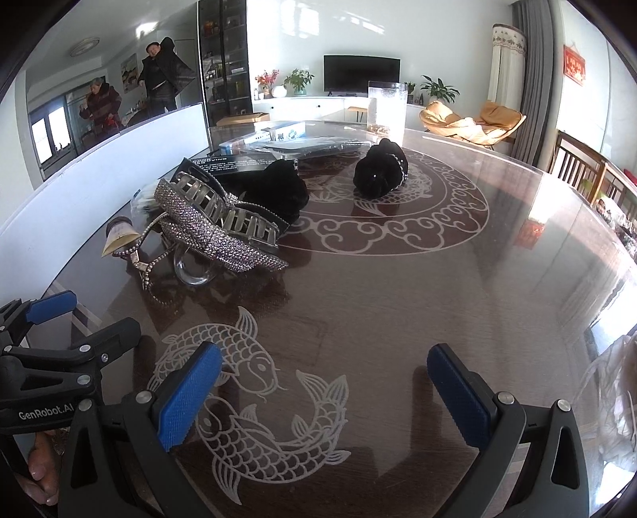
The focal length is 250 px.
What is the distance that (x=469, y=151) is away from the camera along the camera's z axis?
45.0 cm

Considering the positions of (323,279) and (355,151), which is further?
(355,151)

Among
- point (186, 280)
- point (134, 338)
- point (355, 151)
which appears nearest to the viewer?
point (134, 338)

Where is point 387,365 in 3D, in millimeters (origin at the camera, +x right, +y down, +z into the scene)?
(36, 53, 122)

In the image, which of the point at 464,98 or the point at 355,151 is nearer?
the point at 355,151

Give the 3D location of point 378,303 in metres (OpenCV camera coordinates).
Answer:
(0.036, 0.022, 0.152)

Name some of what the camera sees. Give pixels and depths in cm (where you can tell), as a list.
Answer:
- drawn fish [265, 455]: 8.9 cm
- dark shiny bench [398, 287]: 16.1 cm
- black fluffy scrunchie [380, 173]: 23.4 cm
- sparkly hair clip [223, 231]

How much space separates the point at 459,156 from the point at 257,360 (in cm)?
50.8

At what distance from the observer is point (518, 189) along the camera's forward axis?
31.4 centimetres

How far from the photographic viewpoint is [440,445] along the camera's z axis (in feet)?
0.283

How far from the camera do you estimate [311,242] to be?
0.645 feet

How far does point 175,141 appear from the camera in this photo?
0.338m

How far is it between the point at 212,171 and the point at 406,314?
215mm

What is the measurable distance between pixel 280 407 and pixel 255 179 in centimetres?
19.1

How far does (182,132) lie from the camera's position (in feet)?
1.129

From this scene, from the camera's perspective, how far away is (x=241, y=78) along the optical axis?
2.058m

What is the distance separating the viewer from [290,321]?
14.4 cm

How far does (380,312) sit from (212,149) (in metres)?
0.490
